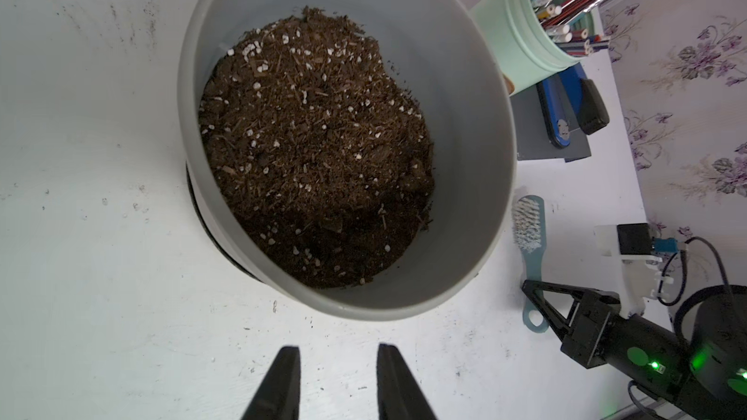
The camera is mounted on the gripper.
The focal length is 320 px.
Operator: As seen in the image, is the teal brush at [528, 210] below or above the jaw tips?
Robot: Above
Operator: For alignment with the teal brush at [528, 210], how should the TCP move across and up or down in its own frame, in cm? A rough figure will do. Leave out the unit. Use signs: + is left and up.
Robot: -26, -14
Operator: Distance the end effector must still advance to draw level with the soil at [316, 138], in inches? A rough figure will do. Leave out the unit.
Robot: 6
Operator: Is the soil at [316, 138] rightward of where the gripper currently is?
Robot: No
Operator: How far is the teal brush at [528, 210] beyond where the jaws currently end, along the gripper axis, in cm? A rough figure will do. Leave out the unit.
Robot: 31
